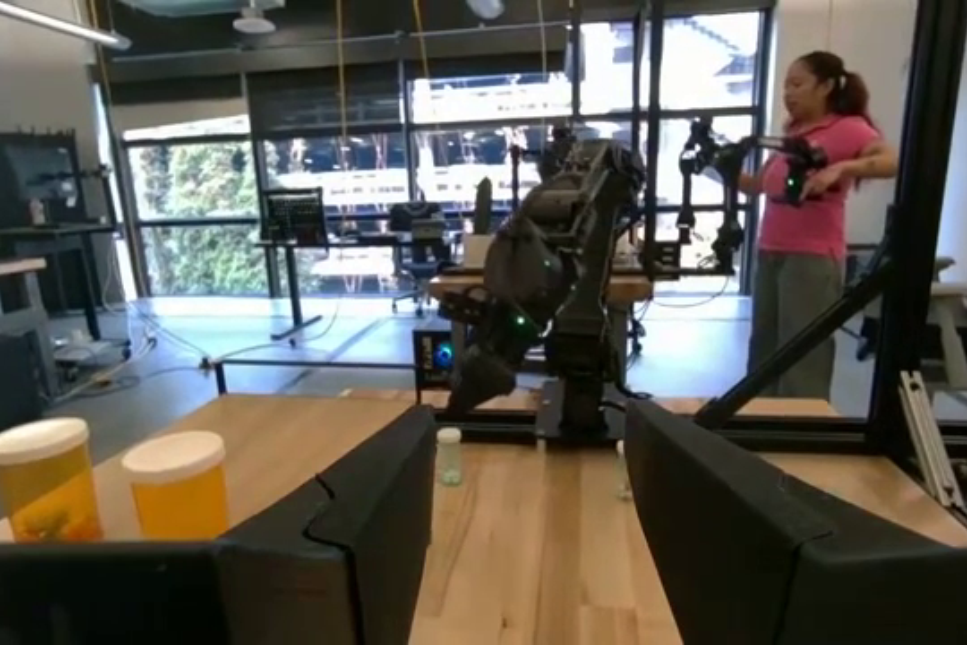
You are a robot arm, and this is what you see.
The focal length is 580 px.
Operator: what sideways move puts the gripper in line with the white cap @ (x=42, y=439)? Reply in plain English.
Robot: Best guess: 9.5 in left.
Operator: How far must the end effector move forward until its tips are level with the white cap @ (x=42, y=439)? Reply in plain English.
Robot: Still 6.7 in.
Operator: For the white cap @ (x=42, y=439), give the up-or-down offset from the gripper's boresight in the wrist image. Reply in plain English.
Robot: 4.1 in down in the wrist view.
